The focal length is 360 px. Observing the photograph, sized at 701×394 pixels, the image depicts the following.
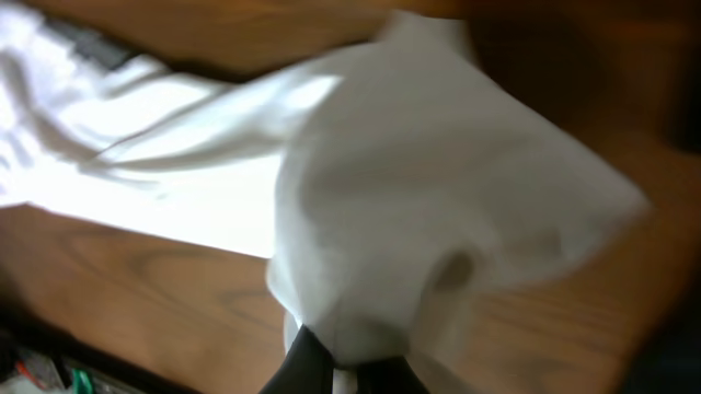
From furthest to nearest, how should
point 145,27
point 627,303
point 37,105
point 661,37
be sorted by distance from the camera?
point 37,105 → point 145,27 → point 627,303 → point 661,37

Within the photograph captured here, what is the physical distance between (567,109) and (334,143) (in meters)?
0.108

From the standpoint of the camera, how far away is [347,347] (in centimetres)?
6.7

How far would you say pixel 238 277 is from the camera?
28.4 cm

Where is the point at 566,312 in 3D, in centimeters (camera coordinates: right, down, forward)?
(12.6, 6.7, 20.2)

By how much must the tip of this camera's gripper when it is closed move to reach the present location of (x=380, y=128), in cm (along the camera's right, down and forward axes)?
(1.5, -6.5, 6.3)

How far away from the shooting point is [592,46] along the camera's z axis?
0.487 feet

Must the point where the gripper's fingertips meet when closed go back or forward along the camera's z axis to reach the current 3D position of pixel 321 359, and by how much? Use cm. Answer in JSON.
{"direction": "back", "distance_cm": 3.2}

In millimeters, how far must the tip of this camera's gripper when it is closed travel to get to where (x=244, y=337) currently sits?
255

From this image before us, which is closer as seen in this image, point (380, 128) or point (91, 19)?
point (380, 128)

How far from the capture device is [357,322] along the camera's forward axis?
77mm

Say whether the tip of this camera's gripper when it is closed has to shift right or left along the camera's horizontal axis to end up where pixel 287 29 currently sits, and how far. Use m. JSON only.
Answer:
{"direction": "left", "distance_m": 0.032}

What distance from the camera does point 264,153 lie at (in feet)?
0.678

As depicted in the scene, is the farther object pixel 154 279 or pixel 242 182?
pixel 154 279

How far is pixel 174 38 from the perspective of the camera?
8.40 inches

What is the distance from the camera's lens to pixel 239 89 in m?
0.200

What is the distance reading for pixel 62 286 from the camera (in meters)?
0.391

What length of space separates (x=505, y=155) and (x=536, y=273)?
0.079 metres

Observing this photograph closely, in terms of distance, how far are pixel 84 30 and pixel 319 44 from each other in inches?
6.61

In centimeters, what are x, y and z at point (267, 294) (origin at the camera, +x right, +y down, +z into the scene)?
(-6.3, 7.9, 28.1)

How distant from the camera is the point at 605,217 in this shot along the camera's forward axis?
174 millimetres

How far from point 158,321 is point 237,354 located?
0.092 metres

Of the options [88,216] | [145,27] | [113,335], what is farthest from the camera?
[113,335]

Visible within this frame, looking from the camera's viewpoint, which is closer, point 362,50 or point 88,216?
point 362,50

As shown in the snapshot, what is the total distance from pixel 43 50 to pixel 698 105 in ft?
1.203

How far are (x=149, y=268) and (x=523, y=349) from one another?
308 millimetres

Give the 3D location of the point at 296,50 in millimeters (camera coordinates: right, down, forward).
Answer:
(-28, -78, 192)
